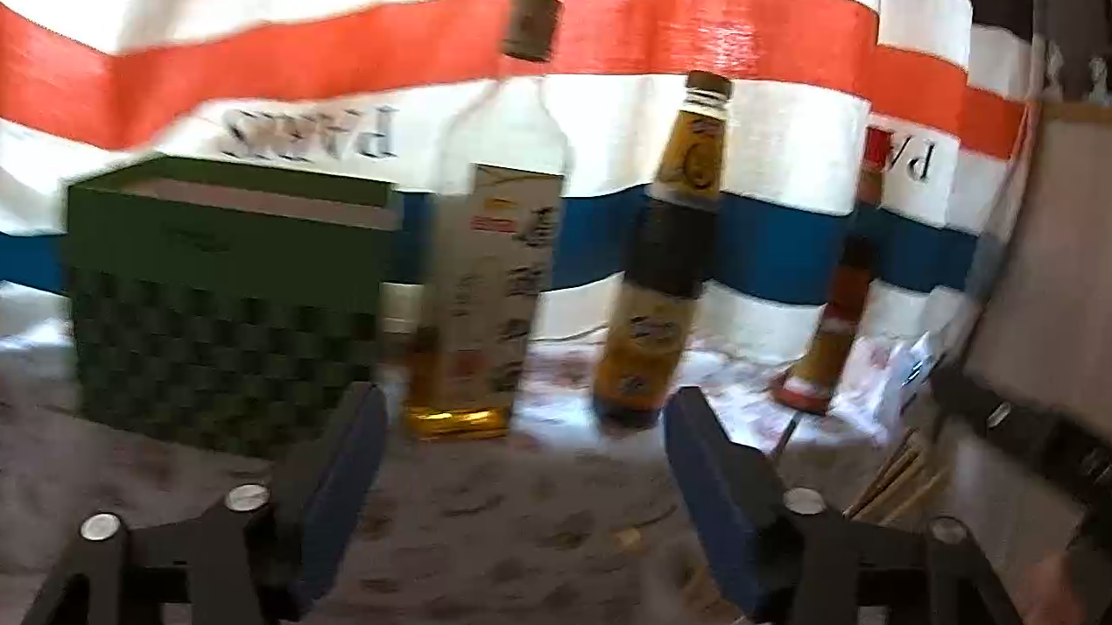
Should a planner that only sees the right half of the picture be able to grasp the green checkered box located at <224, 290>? no
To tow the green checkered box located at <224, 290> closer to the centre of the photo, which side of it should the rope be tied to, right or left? right
